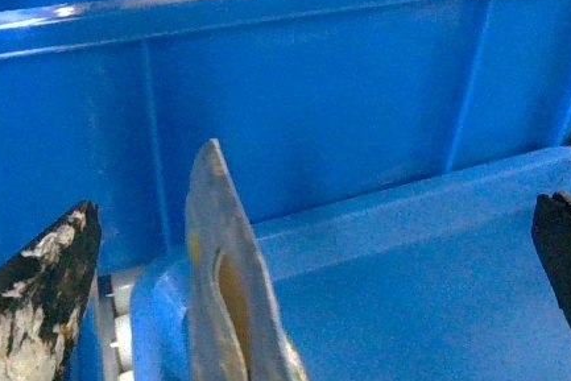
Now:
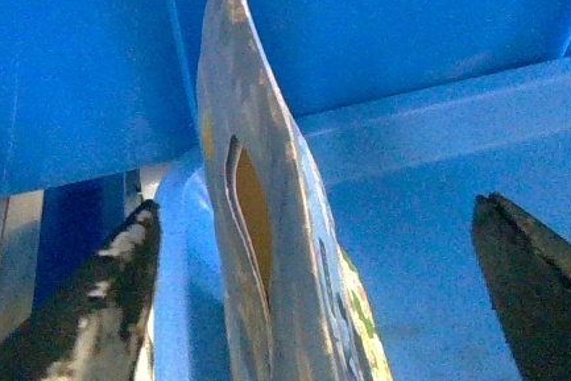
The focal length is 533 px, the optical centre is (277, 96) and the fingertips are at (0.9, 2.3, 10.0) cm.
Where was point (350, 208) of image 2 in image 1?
[291, 299]
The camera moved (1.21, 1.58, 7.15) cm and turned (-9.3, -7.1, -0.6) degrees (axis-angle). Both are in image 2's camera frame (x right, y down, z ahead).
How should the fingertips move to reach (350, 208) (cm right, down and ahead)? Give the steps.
Same point in image 1: (291, 299)
Lens distortion: small
Corrected for the turn = (291, 299) rotated by (9.3, 7.1, 0.6) degrees = (354, 207)
Parallax in x = 354 - 350 = 4 px, too small to triangulate
Depth by eye ~ 25.1 cm
Right of the camera = (x - centre x) * depth / focal length = (350 - 277) * 25.1 / 533 = 3.4 cm
Down from the camera = (y - centre y) * depth / focal length = (208 - 96) * 25.1 / 533 = 5.3 cm
From the fingertips = (right, down, depth) - fingertips = (3.4, 5.3, 25.1) - (0.9, 2.3, 10.0) = (2.5, 3.0, 15.1) cm
Between the fingers? no
